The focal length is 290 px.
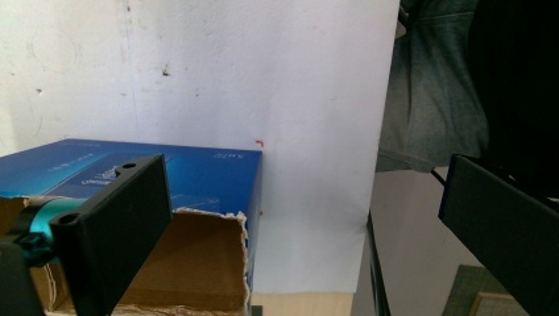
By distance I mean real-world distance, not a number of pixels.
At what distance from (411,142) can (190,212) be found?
345mm

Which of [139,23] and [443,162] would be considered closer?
[139,23]

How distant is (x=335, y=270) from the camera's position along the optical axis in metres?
0.396

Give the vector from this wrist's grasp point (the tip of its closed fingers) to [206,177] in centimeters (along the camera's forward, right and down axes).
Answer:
(14.3, -7.5, 1.0)

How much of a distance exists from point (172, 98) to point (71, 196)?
16.4 centimetres

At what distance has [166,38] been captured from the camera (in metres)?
0.313

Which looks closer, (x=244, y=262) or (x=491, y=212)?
(x=491, y=212)

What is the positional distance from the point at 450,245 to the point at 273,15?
1341mm

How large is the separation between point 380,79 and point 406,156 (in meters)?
0.158

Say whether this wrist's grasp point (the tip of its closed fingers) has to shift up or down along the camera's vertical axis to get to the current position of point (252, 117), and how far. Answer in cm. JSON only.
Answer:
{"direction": "up", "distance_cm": 5.5}

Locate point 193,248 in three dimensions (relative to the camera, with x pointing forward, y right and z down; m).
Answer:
(0.318, -0.097, 0.101)

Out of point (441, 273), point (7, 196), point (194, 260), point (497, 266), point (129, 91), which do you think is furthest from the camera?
point (441, 273)

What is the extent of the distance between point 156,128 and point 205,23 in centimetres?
13.3

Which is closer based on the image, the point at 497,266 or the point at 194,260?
the point at 497,266

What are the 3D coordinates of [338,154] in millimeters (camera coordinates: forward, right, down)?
(350, 71, -4)

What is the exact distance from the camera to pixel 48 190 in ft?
0.679

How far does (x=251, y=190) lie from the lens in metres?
0.239

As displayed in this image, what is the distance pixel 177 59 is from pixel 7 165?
0.183 m

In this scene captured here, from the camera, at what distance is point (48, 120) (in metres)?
0.338

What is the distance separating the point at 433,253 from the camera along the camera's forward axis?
4.187ft

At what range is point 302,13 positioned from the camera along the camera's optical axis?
0.306 m

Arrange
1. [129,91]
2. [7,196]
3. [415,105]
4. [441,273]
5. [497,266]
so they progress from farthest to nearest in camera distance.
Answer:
1. [441,273]
2. [415,105]
3. [129,91]
4. [7,196]
5. [497,266]

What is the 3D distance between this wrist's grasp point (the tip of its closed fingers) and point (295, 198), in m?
0.256

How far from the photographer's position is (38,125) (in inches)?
13.38

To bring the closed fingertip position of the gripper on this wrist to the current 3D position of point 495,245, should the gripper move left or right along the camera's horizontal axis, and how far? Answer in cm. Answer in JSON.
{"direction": "right", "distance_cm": 5.0}

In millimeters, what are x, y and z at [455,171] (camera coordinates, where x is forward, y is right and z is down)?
(94, 58, 4)

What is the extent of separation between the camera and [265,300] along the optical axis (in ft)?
1.347
